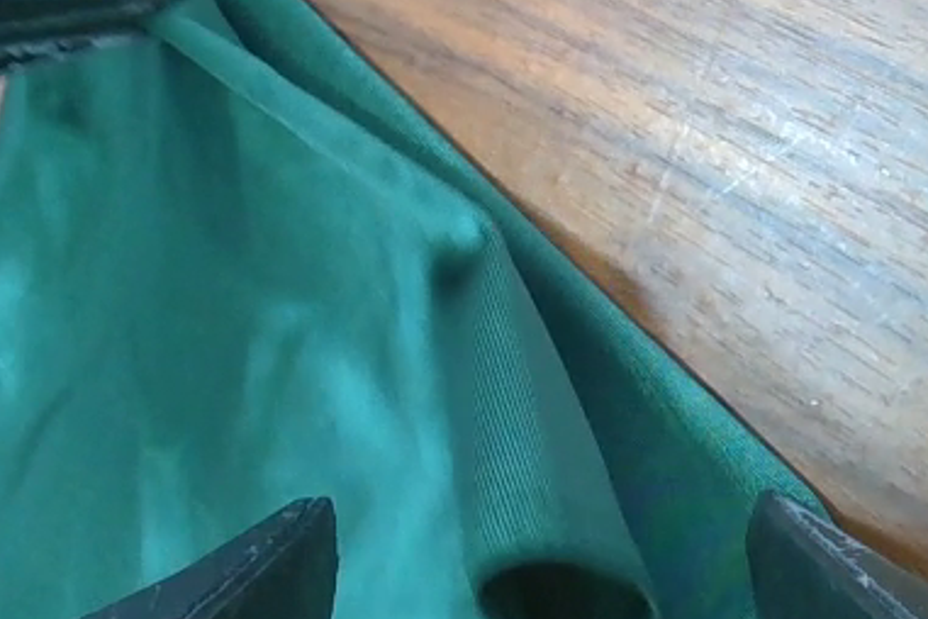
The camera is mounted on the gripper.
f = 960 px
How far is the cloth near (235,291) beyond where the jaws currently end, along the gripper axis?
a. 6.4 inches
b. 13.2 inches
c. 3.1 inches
c.

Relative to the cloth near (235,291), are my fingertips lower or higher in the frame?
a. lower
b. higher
a.

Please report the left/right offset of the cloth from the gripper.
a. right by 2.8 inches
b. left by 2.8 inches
b.

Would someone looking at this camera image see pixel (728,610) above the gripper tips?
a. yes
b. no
b.

